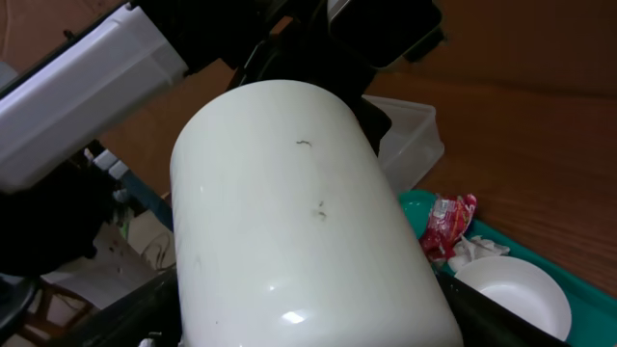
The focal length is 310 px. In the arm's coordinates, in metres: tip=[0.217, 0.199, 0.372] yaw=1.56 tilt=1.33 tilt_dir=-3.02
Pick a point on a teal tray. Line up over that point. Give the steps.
Teal tray: pixel (592, 304)
Spot straight below the gripper: (305, 286)
Error right in the picture ≈ 0.170 m
Error up in the picture ≈ 0.126 m, after correcting for the viewing angle (in raw pixels, the point is below the landing spot)
Picture right, in the arm's axes = (cos(yaw), sin(yaw)) = (cos(1.56), sin(1.56)) = (0.011, 1.000)
Picture up, in the arm's axes = (-sin(yaw), cos(yaw)) = (-1.000, 0.011)
Move = error right × picture right + error up × picture up = 0.170 × (0.011, 1.000) + 0.126 × (-1.000, 0.011) = (-0.124, 0.171) m
Goal = tip + move = (0.217, 0.199) + (-0.124, 0.171) = (0.093, 0.370) m
Distance to move = √((-0.124)² + 0.171²) = 0.211 m
Lined up already (within 0.02 m)? 0.211 ≥ 0.02, so no
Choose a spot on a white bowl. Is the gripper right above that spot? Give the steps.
White bowl: pixel (513, 282)
Spot straight below the gripper: (305, 286)
Error right in the picture ≈ 0.101 m
Error up in the picture ≈ 0.149 m
Picture right, in the arm's axes = (cos(yaw), sin(yaw)) = (cos(1.56), sin(1.56)) = (0.011, 1.000)
Picture up, in the arm's axes = (-sin(yaw), cos(yaw)) = (-1.000, 0.011)
Move = error right × picture right + error up × picture up = 0.101 × (0.011, 1.000) + 0.149 × (-1.000, 0.011) = (-0.148, 0.103) m
Goal = tip + move = (0.217, 0.199) + (-0.148, 0.103) = (0.069, 0.302) m
Distance to move = √((-0.148)² + 0.103²) = 0.180 m
Lined up (within 0.02 m)? 0.180 ≥ 0.02, so no
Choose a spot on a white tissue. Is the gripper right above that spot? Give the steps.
White tissue: pixel (474, 249)
Spot straight below the gripper: (305, 286)
Error right in the picture ≈ 0.079 m
Error up in the picture ≈ 0.203 m
Picture right, in the arm's axes = (cos(yaw), sin(yaw)) = (cos(1.56), sin(1.56)) = (0.011, 1.000)
Picture up, in the arm's axes = (-sin(yaw), cos(yaw)) = (-1.000, 0.011)
Move = error right × picture right + error up × picture up = 0.079 × (0.011, 1.000) + 0.203 × (-1.000, 0.011) = (-0.202, 0.081) m
Goal = tip + move = (0.217, 0.199) + (-0.202, 0.081) = (0.015, 0.280) m
Distance to move = √((-0.202)² + 0.081²) = 0.218 m
Lined up (within 0.02 m)? 0.218 ≥ 0.02, so no
